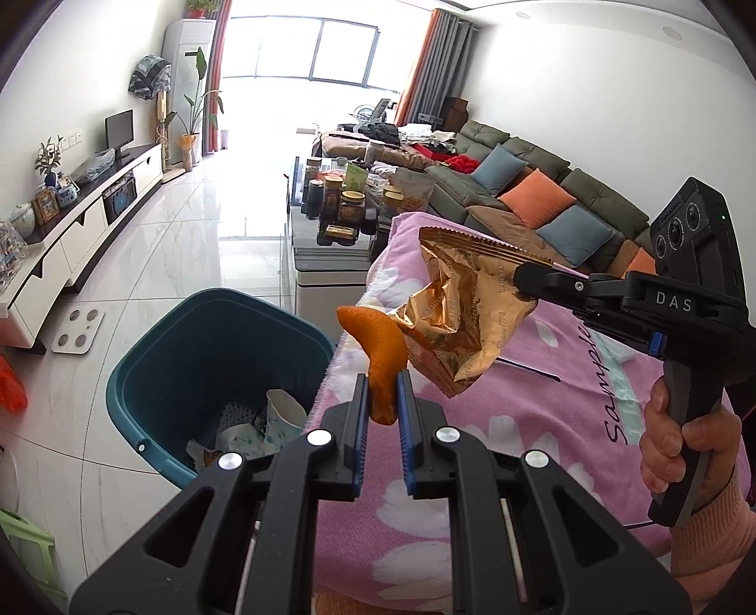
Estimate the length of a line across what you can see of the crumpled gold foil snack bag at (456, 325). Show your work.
Real span ≈ 9.3 cm
Edges: (435, 384), (489, 239)
Apparent span = sqrt((489 - 435)^2 + (384 - 239)^2) = 155 px
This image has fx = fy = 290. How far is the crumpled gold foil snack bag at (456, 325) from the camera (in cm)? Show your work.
Depth = focal length * real span / apparent span = 290 * 9.3 / 155 = 17.4 cm
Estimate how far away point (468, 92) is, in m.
3.475
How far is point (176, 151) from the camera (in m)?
2.746
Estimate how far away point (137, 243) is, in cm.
161.0
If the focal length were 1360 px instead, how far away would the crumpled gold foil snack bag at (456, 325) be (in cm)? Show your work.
Depth = focal length * real span / apparent span = 1360 * 9.3 / 155 = 81.6 cm
